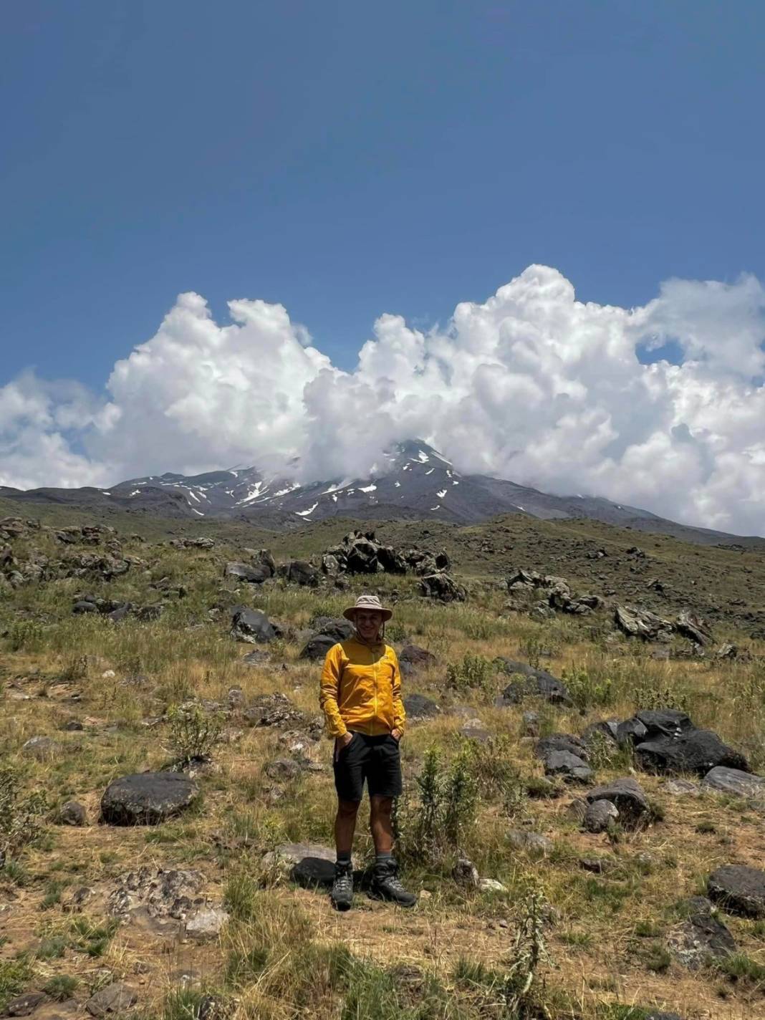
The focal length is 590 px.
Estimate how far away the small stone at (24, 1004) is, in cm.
321.3
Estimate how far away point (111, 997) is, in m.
3.268
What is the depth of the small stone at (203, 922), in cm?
416.0
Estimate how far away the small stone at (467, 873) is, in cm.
494.5
